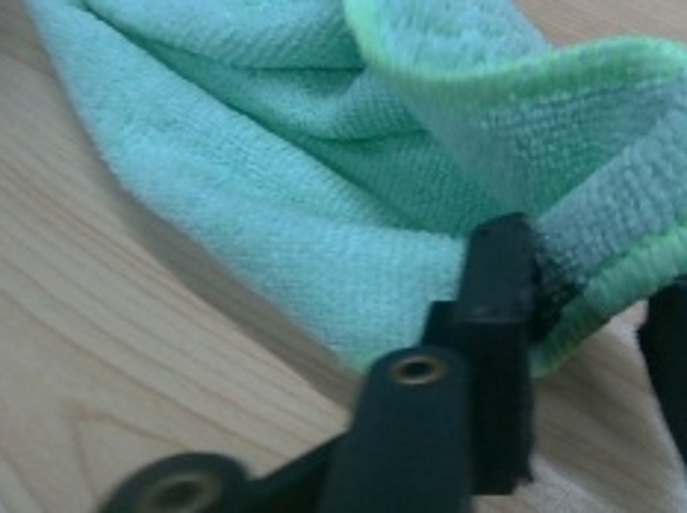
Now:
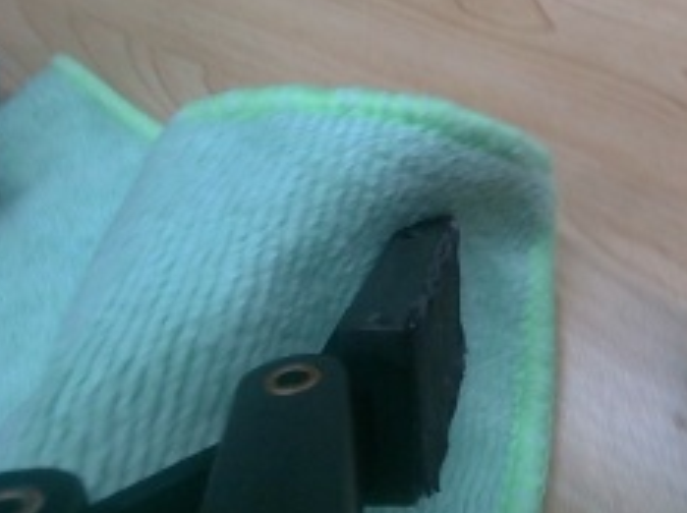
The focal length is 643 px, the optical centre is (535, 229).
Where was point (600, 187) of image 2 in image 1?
out of view
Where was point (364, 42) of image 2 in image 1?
out of view
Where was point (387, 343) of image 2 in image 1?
on the gripper
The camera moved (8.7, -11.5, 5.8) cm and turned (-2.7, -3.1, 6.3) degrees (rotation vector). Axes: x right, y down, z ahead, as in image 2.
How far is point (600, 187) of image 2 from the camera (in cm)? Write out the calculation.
Same point in image 1: out of view, so can't triangulate
Depth ≈ 14.1 cm
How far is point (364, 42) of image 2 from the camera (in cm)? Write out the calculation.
Same point in image 1: out of view, so can't triangulate
Depth ≈ 17.6 cm
